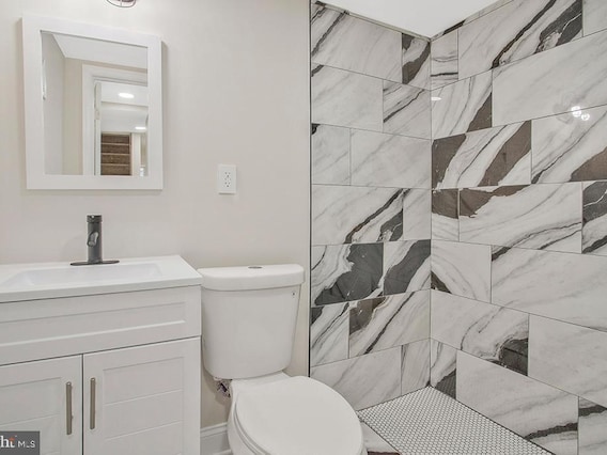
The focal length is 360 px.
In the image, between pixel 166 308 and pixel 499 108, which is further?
pixel 499 108

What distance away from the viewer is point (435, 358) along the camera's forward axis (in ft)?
7.37

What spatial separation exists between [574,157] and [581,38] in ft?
1.65

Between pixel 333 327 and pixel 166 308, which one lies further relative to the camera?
pixel 333 327

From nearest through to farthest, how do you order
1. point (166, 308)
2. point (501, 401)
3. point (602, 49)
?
point (166, 308)
point (602, 49)
point (501, 401)

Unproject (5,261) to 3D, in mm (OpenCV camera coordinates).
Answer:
(-1102, 125, 1337)

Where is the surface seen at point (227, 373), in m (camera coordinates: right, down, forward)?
(-0.31, 0.60, 1.47)

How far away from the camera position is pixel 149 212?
154cm

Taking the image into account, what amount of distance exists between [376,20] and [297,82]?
64 cm

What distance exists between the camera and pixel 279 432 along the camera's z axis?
3.56ft

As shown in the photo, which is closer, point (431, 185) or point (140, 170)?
point (140, 170)

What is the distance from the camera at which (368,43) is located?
200cm

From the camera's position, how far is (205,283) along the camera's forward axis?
1419mm

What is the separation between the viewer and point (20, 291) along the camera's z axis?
0.96m

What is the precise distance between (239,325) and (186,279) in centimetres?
39

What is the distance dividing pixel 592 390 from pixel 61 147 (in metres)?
2.37

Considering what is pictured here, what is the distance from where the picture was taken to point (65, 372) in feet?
3.37

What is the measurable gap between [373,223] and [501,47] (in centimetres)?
113

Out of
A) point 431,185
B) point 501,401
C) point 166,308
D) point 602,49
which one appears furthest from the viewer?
point 431,185

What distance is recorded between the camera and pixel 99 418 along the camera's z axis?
1073 mm

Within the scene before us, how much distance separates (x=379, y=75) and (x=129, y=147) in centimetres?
139

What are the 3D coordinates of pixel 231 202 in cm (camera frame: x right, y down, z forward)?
(-34, -12, 169)

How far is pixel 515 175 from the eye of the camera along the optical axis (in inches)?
70.0
